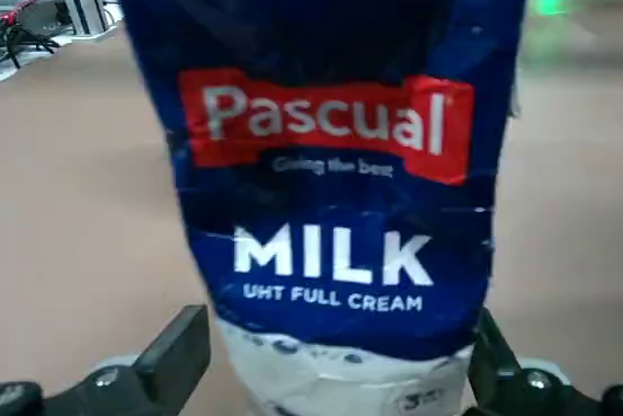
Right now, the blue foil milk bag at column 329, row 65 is 10.5 cm from the gripper tips.
